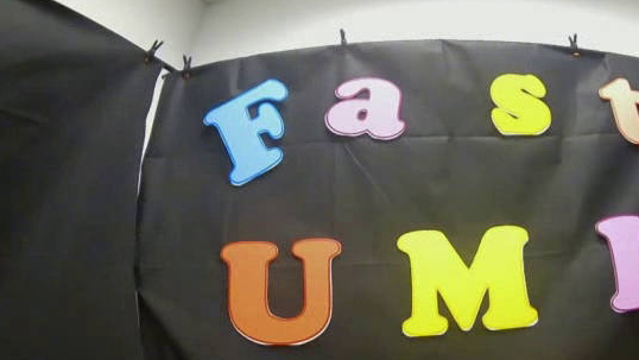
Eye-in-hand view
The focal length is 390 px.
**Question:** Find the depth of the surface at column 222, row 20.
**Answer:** 226 centimetres

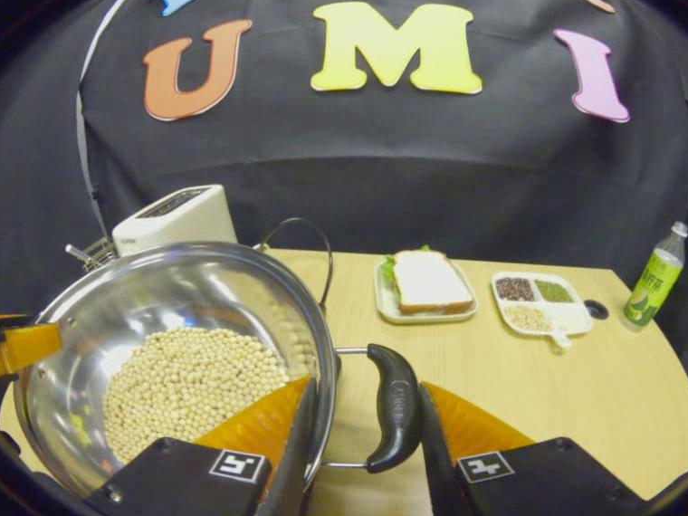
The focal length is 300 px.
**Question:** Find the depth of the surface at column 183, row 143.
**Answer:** 56 centimetres

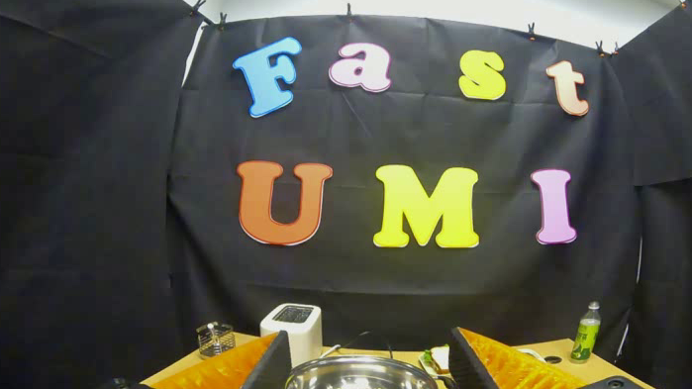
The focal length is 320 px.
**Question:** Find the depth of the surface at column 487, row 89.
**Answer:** 105 centimetres

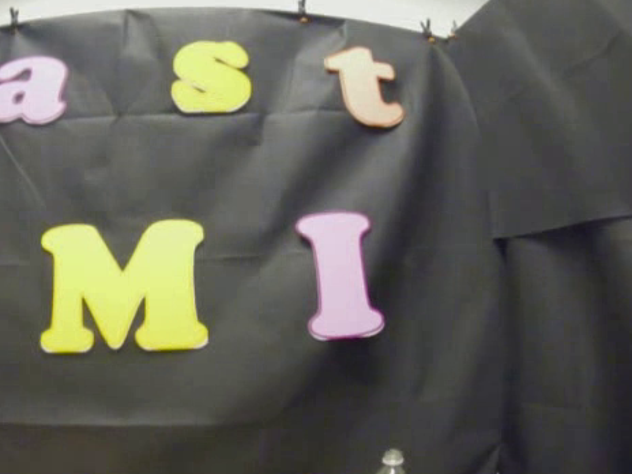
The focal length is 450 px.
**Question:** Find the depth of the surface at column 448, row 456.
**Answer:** 90 centimetres

